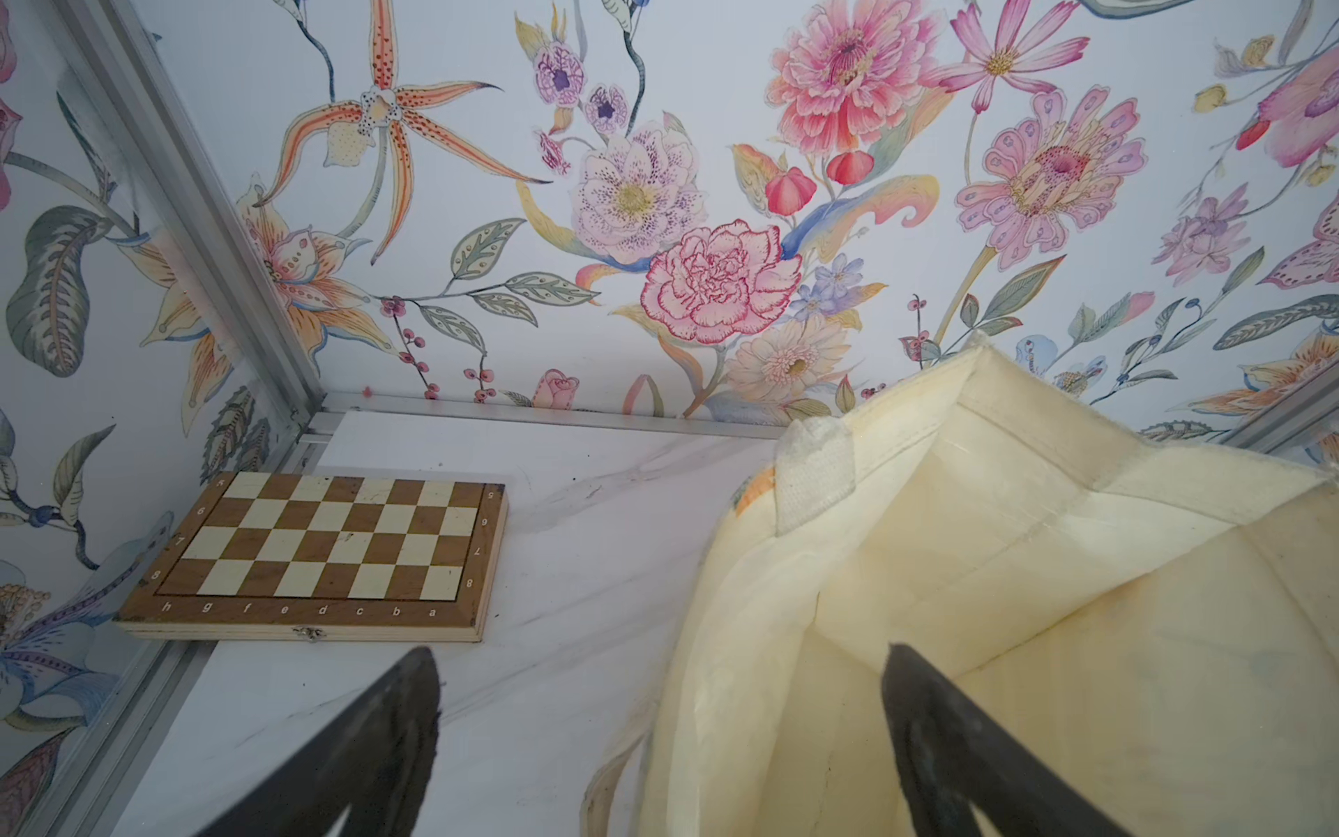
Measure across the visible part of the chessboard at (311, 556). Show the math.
Real size ≈ 12.9 cm
Edges: (311, 639), (312, 476)
Apparent size = √((312 - 311)² + (639 - 476)²) = 163 px
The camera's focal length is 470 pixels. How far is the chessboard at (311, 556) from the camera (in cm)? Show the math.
Distance = focal length × real size / apparent size = 470 × 12.9 / 163 = 37.2 cm
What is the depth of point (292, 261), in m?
0.431
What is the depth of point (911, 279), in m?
0.473
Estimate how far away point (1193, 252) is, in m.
0.466
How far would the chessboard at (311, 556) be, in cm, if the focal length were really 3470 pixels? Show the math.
Distance = focal length × real size / apparent size = 3470 × 12.9 / 163 = 274.6 cm
